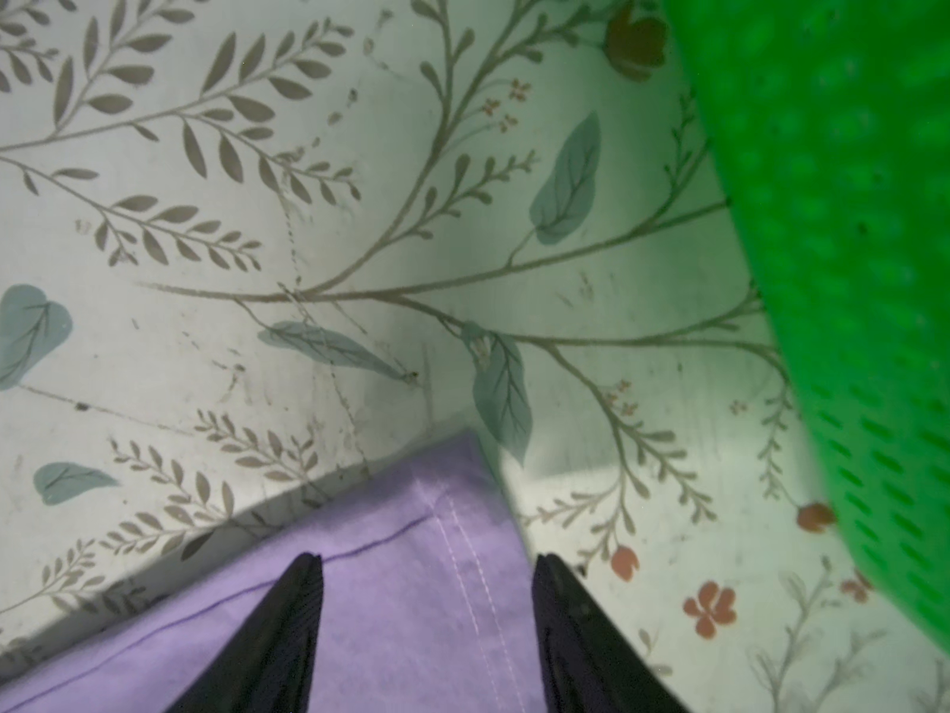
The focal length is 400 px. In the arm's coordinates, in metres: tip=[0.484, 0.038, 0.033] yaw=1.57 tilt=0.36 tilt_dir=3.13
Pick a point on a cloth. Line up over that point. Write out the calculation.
Cloth: at (428, 637)
Going straight down, the gripper lands at: (424, 528)
Offset right in the picture ≈ 0.001 m
Offset up in the picture ≈ -0.032 m
Picture right, in the arm's axes = (cos(yaw), sin(yaw)) = (cos(1.57), sin(1.57)) = (0.001, 1.000)
Picture up, in the arm's axes = (-sin(yaw), cos(yaw)) = (-1.000, 0.001)
Move = offset right × picture right + offset up × picture up = 0.001 × (0.001, 1.000) + (-0.032) × (-1.000, 0.001) = (0.032, 0.001) m
Goal = tip + move = (0.484, 0.038) + (0.032, 0.001) = (0.516, 0.039) m
Distance to move = √(0.032² + 0.001²) = 0.032 m
Lined up before the move (within 0.02 m)? 0.032 ≥ 0.02, so no
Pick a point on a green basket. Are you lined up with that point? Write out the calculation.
Green basket: at (860, 97)
Going straight down, the gripper lands at: (424, 528)
Offset right in the picture ≈ 0.062 m
Offset up in the picture ≈ 0.087 m
Picture right, in the arm's axes = (cos(yaw), sin(yaw)) = (cos(1.57), sin(1.57)) = (0.001, 1.000)
Picture up, in the arm's axes = (-sin(yaw), cos(yaw)) = (-1.000, 0.001)
Move = offset right × picture right + offset up × picture up = 0.062 × (0.001, 1.000) + 0.087 × (-1.000, 0.001) = (-0.087, 0.062) m
Goal = tip + move = (0.484, 0.038) + (-0.087, 0.062) = (0.397, 0.100) m
Distance to move = √((-0.087)² + 0.062²) = 0.107 m
Lined up (within 0.02 m)? 0.107 ≥ 0.02, so no
